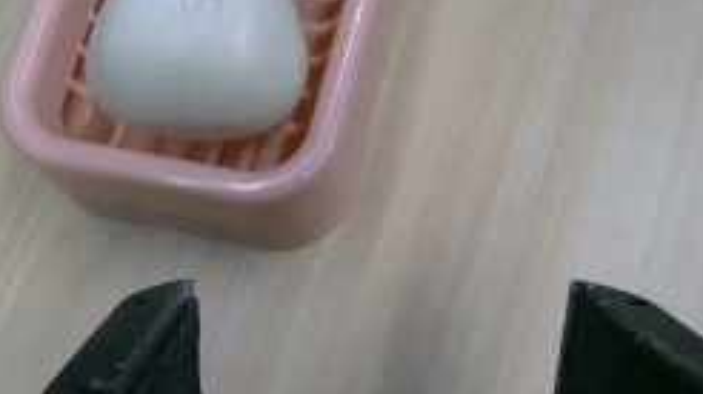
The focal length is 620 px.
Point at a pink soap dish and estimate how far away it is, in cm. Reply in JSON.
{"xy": [261, 192], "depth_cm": 13.7}
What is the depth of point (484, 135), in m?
0.170
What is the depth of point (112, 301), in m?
0.168
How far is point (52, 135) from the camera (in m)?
0.146
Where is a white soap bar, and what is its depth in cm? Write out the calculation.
Pixel: (198, 61)
Edges: (90, 41), (304, 41)
Apparent size = 304 - 90 = 214 px
Actual size ~ 4.8 cm
Depth = focal length * actual size / apparent size = 620 * 4.8 / 214 = 13.9 cm
